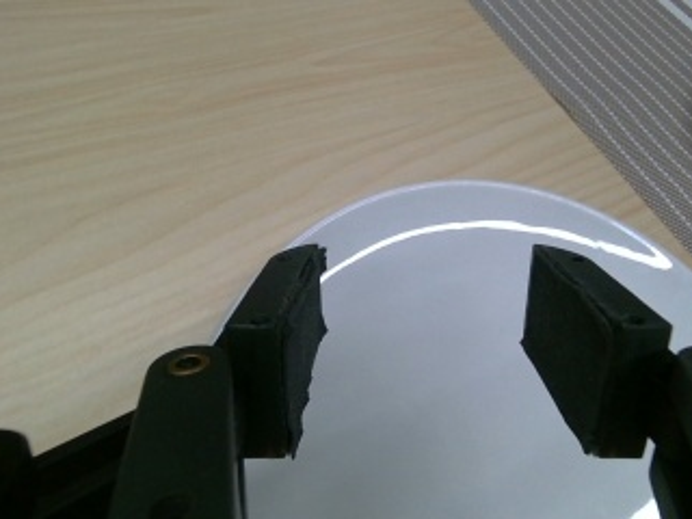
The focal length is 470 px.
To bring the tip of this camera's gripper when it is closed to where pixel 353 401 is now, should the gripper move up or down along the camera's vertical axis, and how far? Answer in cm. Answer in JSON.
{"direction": "down", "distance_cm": 3.9}

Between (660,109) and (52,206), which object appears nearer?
(52,206)

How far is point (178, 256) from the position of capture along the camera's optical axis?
0.602ft

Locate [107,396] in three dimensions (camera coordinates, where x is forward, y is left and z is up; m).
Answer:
(0.156, 0.076, -0.044)

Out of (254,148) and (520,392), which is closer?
(520,392)

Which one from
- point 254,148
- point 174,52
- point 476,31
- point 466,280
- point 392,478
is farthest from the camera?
point 476,31

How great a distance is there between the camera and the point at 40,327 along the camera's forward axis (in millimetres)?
166

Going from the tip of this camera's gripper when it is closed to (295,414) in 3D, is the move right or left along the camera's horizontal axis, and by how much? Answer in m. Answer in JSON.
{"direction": "left", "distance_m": 0.028}

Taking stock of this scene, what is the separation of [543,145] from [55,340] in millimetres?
227

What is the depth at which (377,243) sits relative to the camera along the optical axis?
17.4cm

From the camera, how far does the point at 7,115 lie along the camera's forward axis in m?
0.210

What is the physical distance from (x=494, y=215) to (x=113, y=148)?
0.161 m

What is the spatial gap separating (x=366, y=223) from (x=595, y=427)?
0.119 metres

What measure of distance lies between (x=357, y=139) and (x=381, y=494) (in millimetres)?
152

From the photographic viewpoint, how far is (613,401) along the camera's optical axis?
0.206 ft

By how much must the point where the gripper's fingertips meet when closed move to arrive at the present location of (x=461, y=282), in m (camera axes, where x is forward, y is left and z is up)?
(0.069, -0.026, -0.001)

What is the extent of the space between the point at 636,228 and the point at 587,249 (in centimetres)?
5.1

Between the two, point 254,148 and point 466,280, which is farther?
point 254,148

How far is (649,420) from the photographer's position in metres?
0.063

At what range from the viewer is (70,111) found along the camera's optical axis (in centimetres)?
21.5

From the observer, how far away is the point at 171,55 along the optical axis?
23.9 centimetres

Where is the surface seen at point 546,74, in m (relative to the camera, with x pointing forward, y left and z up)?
(0.264, -0.117, 0.108)

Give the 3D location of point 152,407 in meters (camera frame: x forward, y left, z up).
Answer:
(0.064, 0.025, -0.020)

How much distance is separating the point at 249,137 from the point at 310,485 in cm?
14.8

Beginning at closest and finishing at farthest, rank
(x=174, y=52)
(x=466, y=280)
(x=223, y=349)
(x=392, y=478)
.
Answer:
(x=223, y=349), (x=392, y=478), (x=466, y=280), (x=174, y=52)

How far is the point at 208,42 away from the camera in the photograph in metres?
0.247

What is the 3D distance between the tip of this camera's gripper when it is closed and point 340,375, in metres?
0.059
